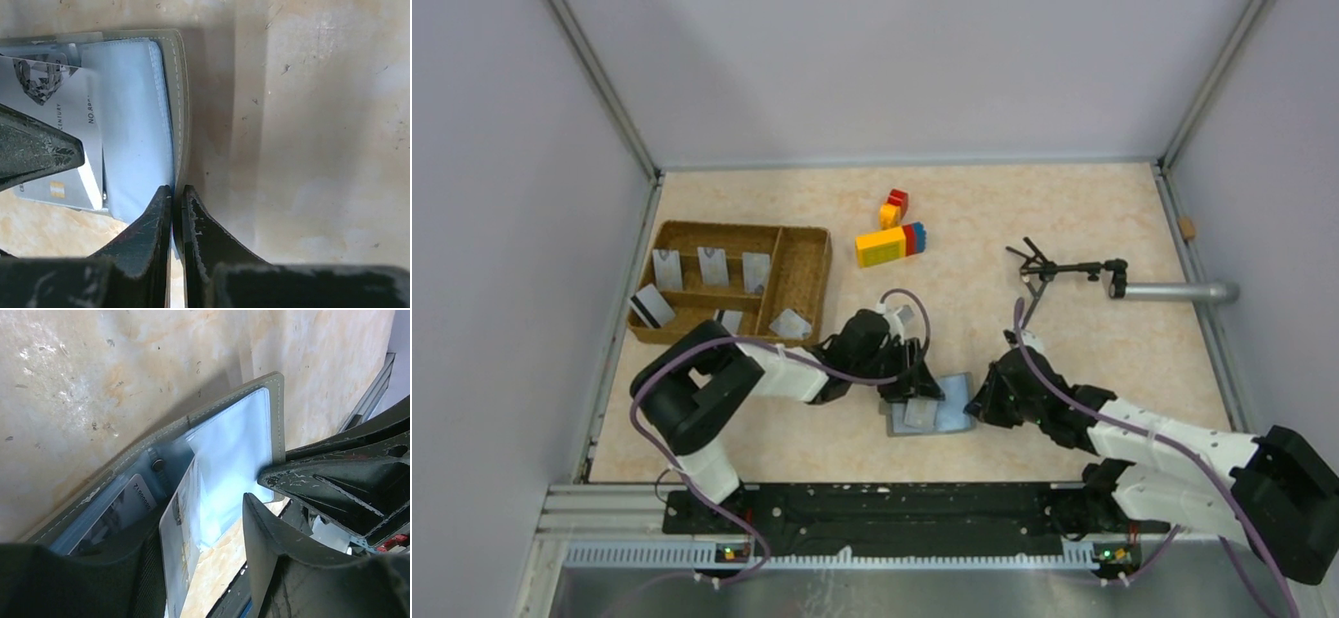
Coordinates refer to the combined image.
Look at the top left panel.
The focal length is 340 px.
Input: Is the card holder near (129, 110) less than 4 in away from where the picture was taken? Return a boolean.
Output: False
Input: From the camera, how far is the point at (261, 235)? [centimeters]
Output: 15.7 cm.
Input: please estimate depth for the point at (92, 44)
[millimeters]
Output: 156 mm.
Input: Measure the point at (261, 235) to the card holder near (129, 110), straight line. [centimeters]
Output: 8.2 cm.
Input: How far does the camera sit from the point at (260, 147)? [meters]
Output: 0.143 m.
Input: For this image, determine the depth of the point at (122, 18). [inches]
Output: 6.1 in.
